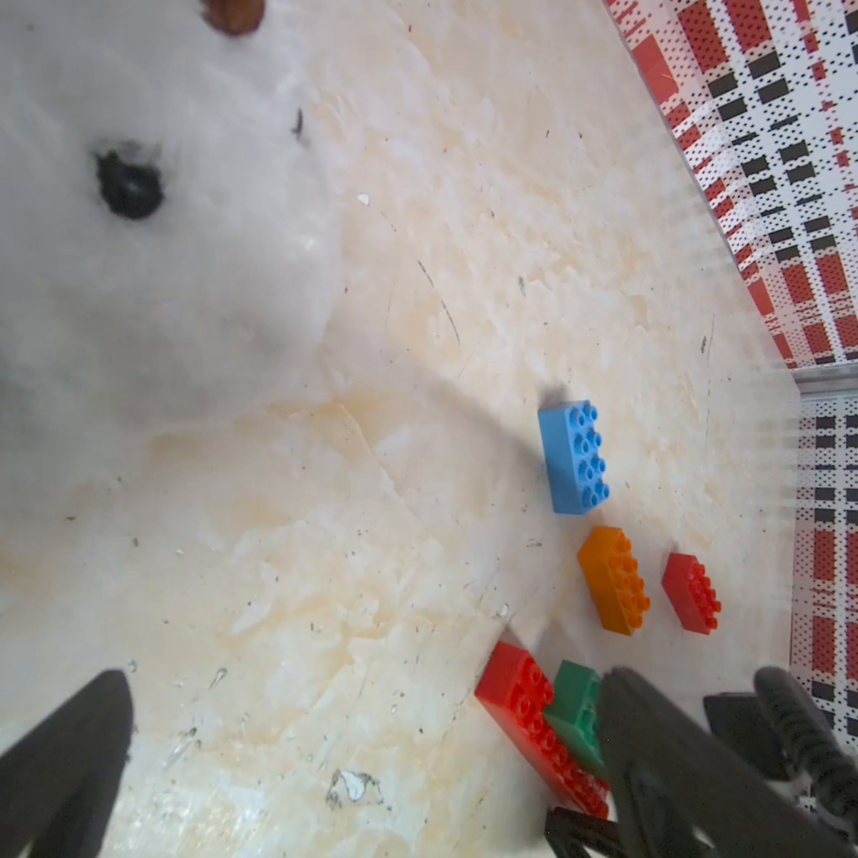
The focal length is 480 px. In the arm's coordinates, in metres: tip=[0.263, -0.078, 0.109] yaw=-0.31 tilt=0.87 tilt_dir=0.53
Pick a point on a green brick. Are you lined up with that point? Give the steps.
Green brick: at (568, 713)
Going straight down, the gripper lands at: (192, 608)
Offset right in the picture ≈ 0.195 m
Offset up in the picture ≈ -0.072 m
Picture right, in the arm's axes = (cos(yaw), sin(yaw)) = (cos(-0.31), sin(-0.31)) = (0.952, -0.305)
Picture up, in the arm's axes = (-sin(yaw), cos(yaw)) = (0.305, 0.952)
Move = offset right * picture right + offset up * picture up = 0.195 * (0.952, -0.305) + (-0.072) * (0.305, 0.952) = (0.164, -0.128) m
Target = tip + move = (0.263, -0.078) + (0.164, -0.128) = (0.427, -0.206) m
Length of the move = sqrt(0.164^2 + (-0.128)^2) = 0.208 m
Lined up (within 0.02 m)? 0.208 >= 0.02, so no
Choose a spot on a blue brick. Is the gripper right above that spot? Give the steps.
Blue brick: at (563, 421)
Going straight down, the gripper lands at: (192, 608)
Offset right in the picture ≈ 0.216 m
Offset up in the picture ≈ 0.079 m
Picture right, in the arm's axes = (cos(yaw), sin(yaw)) = (cos(-0.31), sin(-0.31)) = (0.952, -0.305)
Picture up, in the arm's axes = (-sin(yaw), cos(yaw)) = (0.305, 0.952)
Move = offset right * picture right + offset up * picture up = 0.216 * (0.952, -0.305) + 0.079 * (0.305, 0.952) = (0.230, 0.009) m
Target = tip + move = (0.263, -0.078) + (0.230, 0.009) = (0.493, -0.069) m
Length of the move = sqrt(0.230^2 + 0.009^2) = 0.230 m
Lined up (within 0.02 m)? 0.230 >= 0.02, so no
